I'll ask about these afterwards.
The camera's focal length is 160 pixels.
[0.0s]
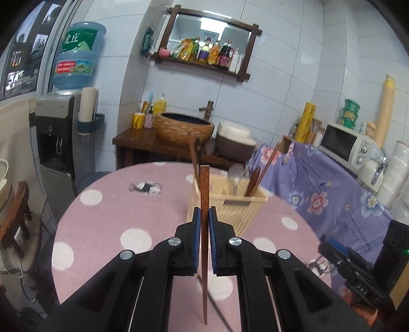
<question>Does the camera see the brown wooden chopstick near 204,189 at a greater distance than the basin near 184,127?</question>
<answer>no</answer>
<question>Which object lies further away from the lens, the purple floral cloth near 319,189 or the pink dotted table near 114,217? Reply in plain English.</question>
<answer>The purple floral cloth is further.</answer>
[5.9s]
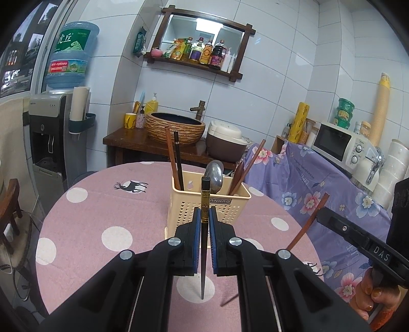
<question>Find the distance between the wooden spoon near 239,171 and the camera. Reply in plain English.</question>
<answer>The wooden spoon near 239,171 sits about 32.0 cm away.</answer>
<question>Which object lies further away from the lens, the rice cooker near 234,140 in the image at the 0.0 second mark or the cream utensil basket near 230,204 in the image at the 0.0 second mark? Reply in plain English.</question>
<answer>The rice cooker is deeper.</answer>
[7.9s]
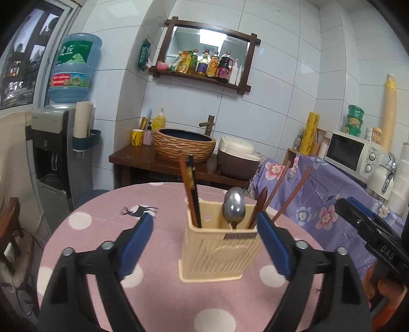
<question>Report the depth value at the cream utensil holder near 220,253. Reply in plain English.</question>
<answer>About 21.9 cm from the camera.</answer>
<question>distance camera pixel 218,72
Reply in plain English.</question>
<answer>Around 94.5 cm.</answer>
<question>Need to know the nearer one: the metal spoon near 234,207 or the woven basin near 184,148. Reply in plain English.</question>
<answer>That's the metal spoon.</answer>
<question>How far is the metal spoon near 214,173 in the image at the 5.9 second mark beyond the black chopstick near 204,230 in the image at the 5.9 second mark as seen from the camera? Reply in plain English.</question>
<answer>Around 17.4 cm, I think.</answer>
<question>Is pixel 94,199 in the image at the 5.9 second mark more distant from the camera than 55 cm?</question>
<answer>no</answer>
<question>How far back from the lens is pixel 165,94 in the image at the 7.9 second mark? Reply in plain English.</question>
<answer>Roughly 107.3 cm.</answer>
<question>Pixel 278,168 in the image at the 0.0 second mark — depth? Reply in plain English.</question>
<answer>About 89.5 cm.</answer>
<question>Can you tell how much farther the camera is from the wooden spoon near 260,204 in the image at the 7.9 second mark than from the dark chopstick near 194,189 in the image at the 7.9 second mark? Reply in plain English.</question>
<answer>Around 4.9 cm deeper.</answer>
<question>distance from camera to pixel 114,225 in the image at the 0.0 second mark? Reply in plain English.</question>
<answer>Around 31.2 cm.</answer>
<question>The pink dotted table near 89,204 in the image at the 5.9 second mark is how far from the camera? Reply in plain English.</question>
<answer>Estimated at 32.6 cm.</answer>
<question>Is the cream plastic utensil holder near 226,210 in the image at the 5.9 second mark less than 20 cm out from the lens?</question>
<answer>no</answer>
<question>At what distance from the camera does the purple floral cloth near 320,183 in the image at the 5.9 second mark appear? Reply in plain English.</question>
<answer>Somewhere near 76.0 cm.</answer>
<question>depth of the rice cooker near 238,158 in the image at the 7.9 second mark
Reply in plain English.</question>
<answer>Roughly 76.8 cm.</answer>
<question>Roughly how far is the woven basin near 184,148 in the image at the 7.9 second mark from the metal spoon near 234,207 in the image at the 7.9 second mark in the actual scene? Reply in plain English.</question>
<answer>Somewhere around 60.3 cm.</answer>
